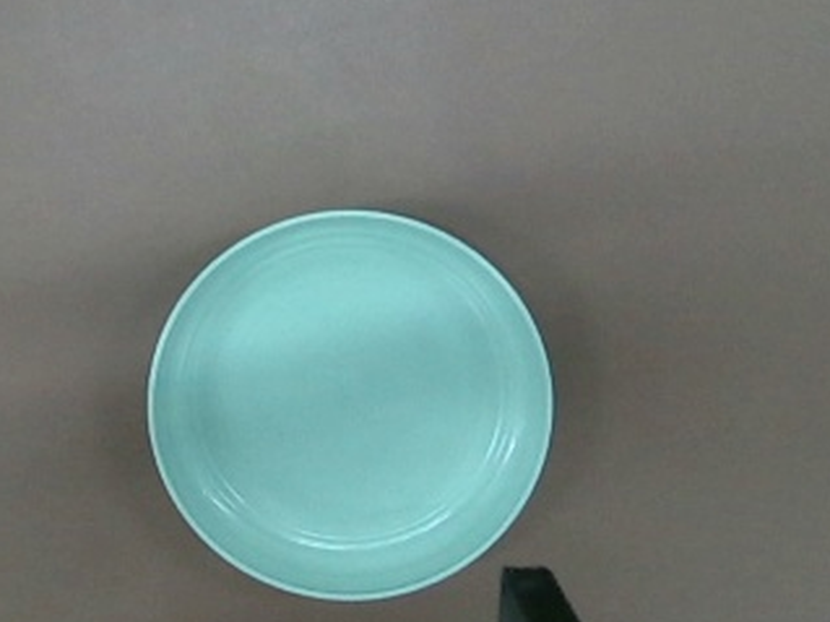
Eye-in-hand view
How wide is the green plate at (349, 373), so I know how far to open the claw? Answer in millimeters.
198mm
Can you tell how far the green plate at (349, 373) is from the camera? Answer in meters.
0.514m
